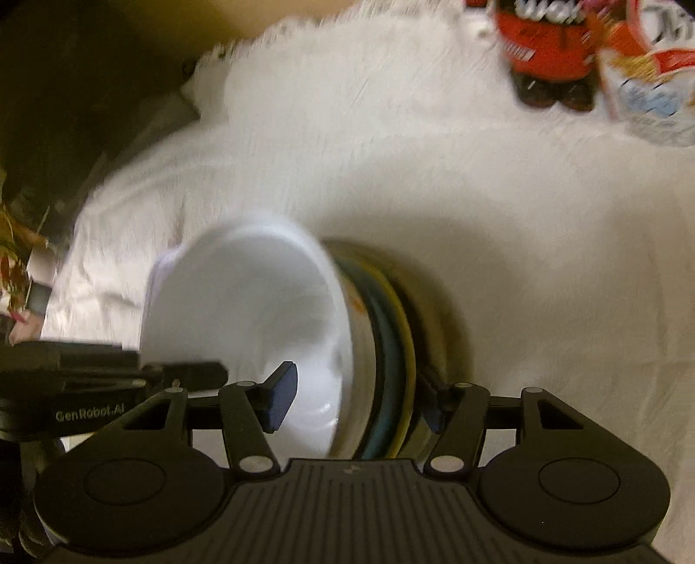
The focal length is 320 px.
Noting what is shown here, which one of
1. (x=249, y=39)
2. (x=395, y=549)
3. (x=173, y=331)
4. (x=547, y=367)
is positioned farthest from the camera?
(x=249, y=39)

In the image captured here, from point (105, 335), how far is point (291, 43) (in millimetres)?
495

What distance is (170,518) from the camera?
0.04 metres

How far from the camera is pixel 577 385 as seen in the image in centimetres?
17.3

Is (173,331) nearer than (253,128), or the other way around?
(173,331)

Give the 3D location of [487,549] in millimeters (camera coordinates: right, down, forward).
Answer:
(20, 38, 33)

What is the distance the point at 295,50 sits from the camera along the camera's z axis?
312 mm

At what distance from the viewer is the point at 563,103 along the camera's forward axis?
231 mm

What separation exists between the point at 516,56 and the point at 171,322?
0.33 metres

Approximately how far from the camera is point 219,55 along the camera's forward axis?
0.33m

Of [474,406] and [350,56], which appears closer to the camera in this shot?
[474,406]

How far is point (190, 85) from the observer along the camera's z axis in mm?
350

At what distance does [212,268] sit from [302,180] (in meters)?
0.20

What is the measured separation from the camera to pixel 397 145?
29.5 cm

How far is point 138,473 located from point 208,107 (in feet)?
1.46

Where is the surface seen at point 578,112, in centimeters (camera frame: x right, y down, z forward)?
(21.9, -17.3, 22.6)

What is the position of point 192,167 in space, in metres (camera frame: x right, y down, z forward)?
(-0.219, -0.168, 0.389)

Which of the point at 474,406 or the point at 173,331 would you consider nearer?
the point at 474,406

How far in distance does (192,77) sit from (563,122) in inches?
18.38

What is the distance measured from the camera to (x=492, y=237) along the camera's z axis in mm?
231

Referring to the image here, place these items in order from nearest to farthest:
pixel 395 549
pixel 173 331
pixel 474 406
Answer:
pixel 395 549
pixel 474 406
pixel 173 331

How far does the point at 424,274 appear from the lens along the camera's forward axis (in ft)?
0.79

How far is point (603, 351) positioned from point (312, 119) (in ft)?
1.18
